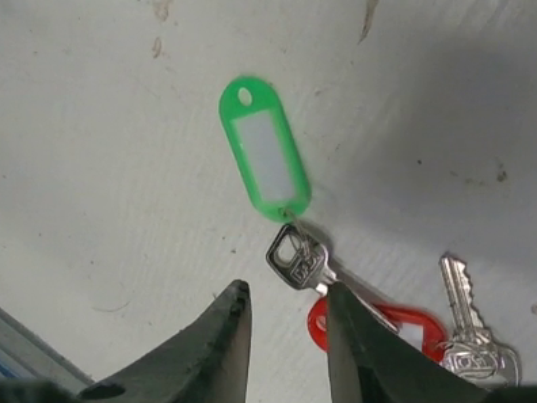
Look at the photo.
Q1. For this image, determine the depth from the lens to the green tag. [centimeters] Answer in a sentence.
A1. The green tag appears at a camera distance of 16.7 cm.

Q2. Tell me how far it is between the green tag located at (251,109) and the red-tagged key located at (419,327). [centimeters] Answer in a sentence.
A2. The distance from the green tag located at (251,109) to the red-tagged key located at (419,327) is 8.9 cm.

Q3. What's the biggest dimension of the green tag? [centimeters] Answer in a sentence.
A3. Lengthwise, the green tag comes in at around 4.8 cm.

